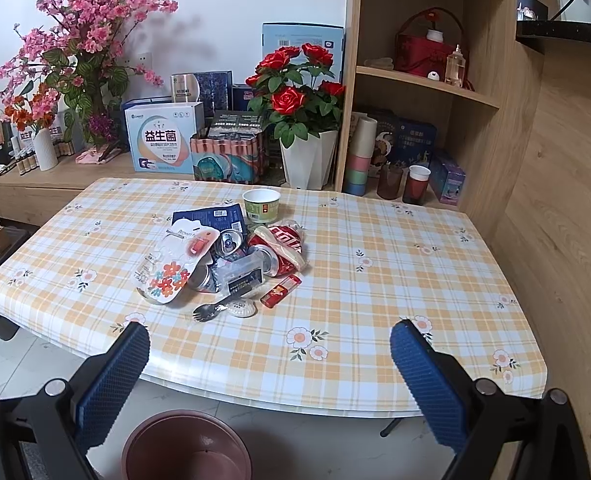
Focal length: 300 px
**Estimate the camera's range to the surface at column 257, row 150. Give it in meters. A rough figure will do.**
0.84

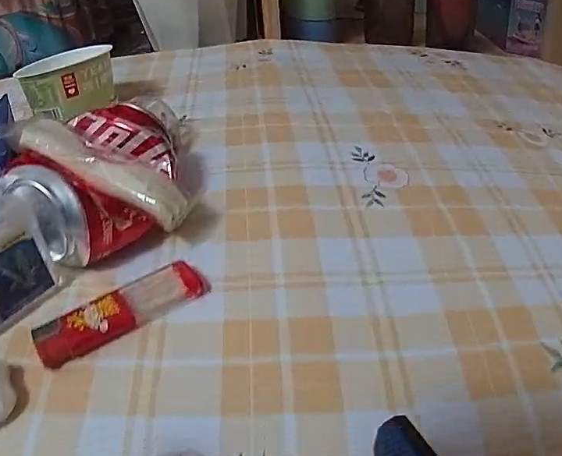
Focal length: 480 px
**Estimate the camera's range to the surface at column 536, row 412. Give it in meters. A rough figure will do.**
0.18

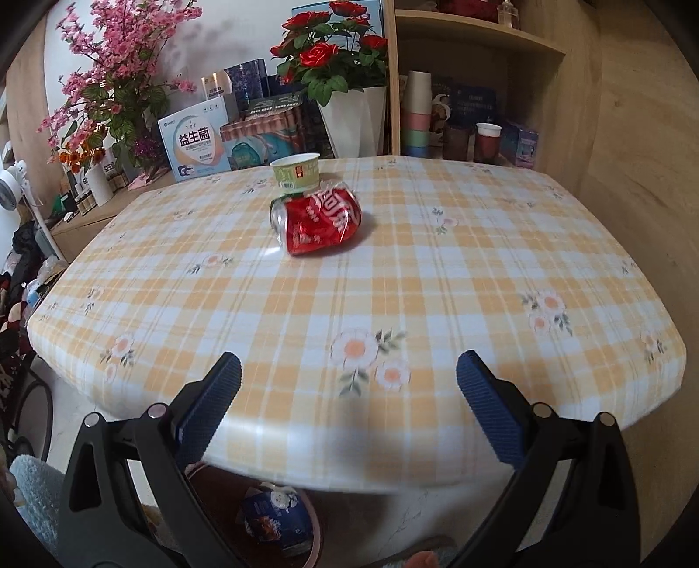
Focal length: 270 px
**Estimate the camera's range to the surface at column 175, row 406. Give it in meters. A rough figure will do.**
0.07

